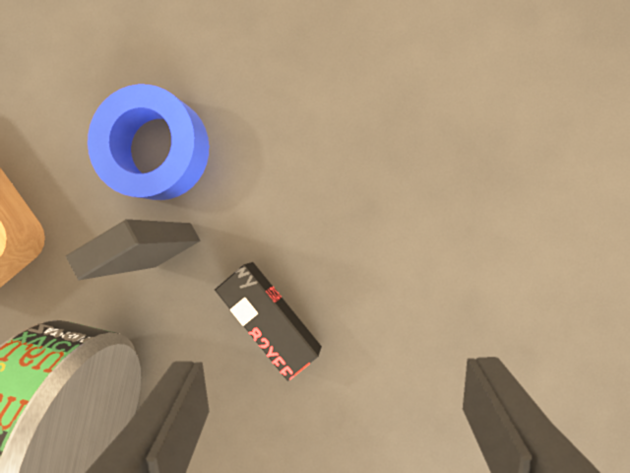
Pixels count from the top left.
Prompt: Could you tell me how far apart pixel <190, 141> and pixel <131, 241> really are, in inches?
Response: 2.5

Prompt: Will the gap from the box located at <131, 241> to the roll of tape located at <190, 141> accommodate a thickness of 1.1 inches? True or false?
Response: False

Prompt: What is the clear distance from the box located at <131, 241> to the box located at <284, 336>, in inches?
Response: 1.0

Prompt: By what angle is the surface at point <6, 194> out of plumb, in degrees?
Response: 0

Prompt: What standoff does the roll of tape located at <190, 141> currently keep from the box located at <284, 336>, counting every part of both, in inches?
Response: 2.0

